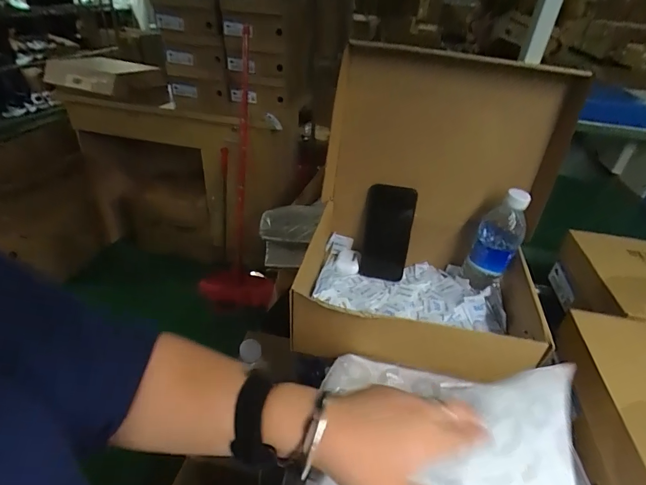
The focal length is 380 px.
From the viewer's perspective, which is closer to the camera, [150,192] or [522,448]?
[522,448]

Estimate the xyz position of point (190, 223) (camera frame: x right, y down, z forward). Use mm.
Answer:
(-509, -73, 1465)

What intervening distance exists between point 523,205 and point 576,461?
0.305m

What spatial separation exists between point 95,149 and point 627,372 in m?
1.407

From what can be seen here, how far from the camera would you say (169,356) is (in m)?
0.300

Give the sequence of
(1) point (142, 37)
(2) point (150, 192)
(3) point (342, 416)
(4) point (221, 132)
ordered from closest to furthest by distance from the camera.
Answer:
(3) point (342, 416) < (4) point (221, 132) < (2) point (150, 192) < (1) point (142, 37)

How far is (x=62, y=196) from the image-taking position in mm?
1339

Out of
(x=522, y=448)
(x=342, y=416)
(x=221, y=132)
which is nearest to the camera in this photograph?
(x=342, y=416)

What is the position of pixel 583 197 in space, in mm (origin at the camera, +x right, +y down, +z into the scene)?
(771, -132, 1128)

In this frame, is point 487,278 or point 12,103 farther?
point 12,103

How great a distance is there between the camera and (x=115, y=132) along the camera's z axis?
46.57 inches

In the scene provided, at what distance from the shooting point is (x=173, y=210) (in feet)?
4.639

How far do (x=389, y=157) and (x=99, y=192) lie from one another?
1136 mm

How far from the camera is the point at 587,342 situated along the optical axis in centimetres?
46.6

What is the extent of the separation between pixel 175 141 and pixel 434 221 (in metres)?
0.907

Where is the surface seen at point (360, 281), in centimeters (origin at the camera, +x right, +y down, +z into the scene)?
(6.3, 6.5, 64.1)

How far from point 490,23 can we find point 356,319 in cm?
140.4

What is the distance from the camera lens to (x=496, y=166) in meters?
0.563

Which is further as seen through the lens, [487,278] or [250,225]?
[250,225]

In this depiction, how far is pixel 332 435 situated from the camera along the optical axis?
0.258m

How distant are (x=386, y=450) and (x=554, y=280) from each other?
23.84 inches

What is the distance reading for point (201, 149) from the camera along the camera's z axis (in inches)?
48.75

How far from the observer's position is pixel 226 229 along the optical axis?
4.857 ft
